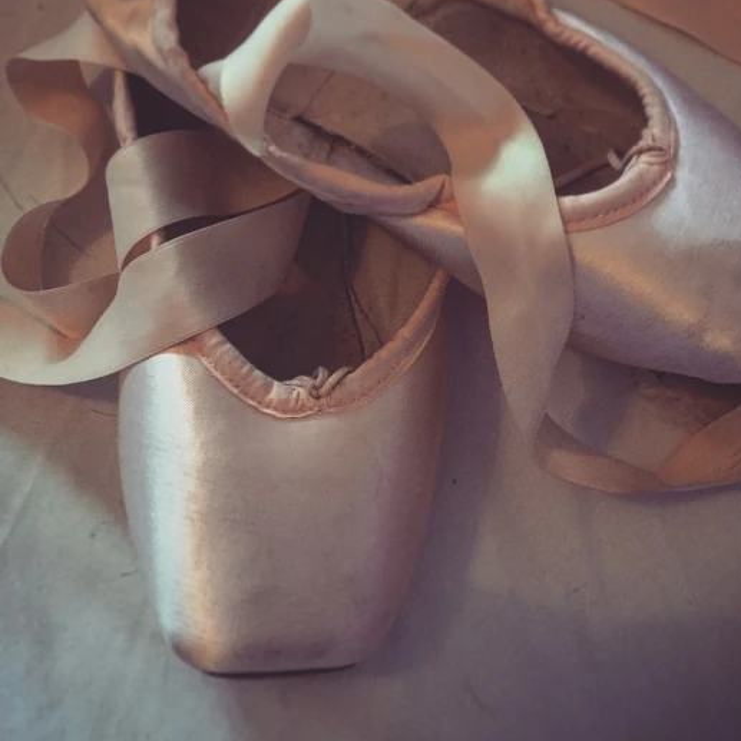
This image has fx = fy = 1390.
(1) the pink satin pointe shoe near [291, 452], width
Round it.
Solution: about 3 inches
